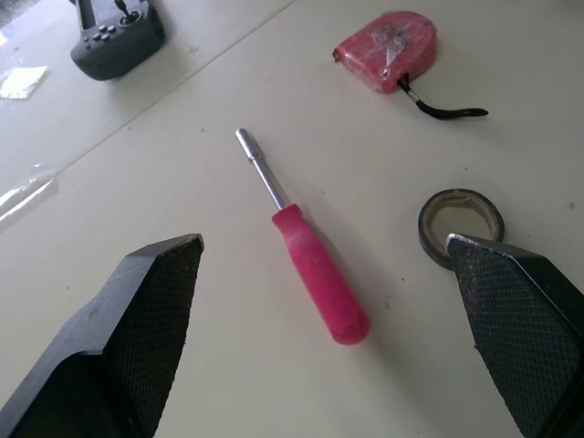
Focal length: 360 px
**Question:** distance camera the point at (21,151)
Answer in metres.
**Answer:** I'd say 0.384m.

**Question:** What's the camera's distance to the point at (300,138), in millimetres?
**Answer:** That's 255mm.

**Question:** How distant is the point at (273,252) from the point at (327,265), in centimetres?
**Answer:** About 4.4cm, straight-line.

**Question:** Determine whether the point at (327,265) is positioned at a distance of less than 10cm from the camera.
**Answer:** No.

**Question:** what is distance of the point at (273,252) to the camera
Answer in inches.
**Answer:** Maybe 8.7in.

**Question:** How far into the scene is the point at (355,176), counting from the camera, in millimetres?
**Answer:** That's 227mm.

